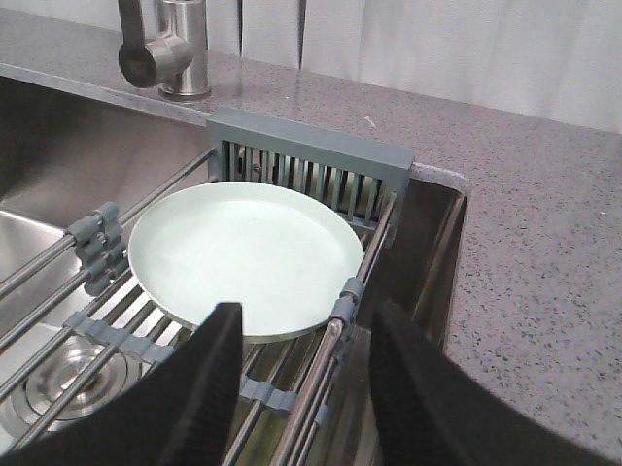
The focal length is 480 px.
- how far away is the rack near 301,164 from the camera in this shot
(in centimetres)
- About 44.4cm.
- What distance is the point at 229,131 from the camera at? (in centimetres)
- About 45.4cm.
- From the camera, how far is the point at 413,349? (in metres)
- About 0.093m.
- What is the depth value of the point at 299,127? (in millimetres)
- About 458mm.
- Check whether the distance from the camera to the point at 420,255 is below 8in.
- No.
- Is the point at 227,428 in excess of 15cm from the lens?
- No.
